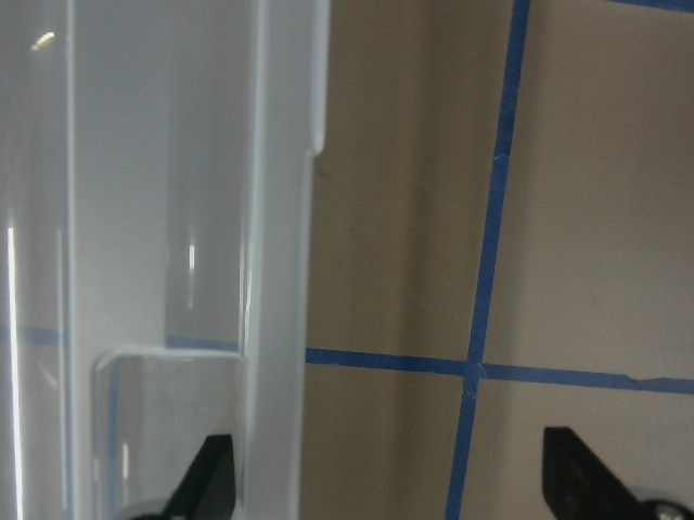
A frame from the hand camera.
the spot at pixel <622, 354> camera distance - 32.9 cm
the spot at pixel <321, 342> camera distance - 31.9 cm
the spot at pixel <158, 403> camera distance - 31.4 cm
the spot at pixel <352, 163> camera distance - 30.5 cm
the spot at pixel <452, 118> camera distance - 30.4 cm
